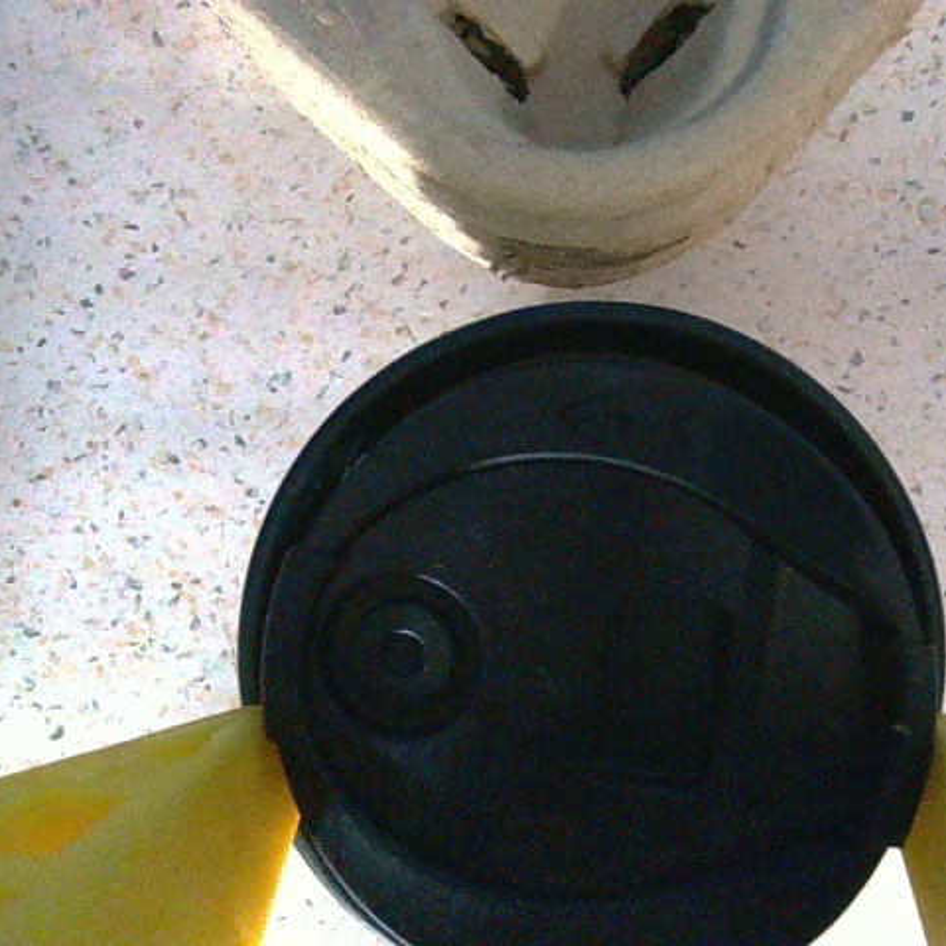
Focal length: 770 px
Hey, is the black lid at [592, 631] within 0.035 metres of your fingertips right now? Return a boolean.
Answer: true
